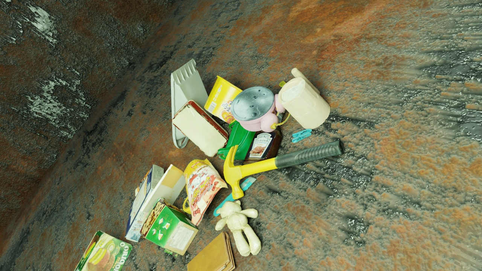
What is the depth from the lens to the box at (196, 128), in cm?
103.9
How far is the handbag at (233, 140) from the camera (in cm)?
97.3
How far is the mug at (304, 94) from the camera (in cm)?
83.8
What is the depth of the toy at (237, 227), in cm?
78.6
